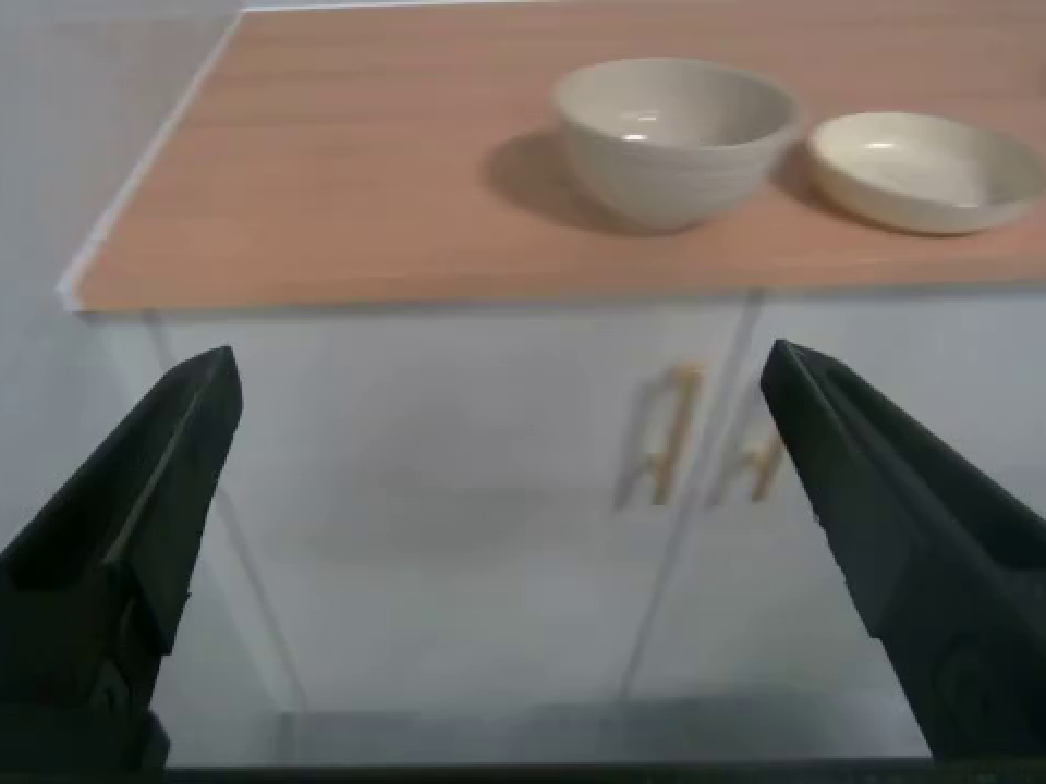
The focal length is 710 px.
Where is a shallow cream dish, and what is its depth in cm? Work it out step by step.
Pixel: (927, 168)
Edge pixels: (814, 164), (1044, 185)
Span in the image = √((1044 - 814)² + (185 - 164)²) = 231 px
True span ≈ 14.9 cm
Depth = focal length · true span / span in the image = 710 · 14.9 / 231 = 45.8 cm
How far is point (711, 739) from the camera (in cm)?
91.7
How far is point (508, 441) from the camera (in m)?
0.499
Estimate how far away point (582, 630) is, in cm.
72.4
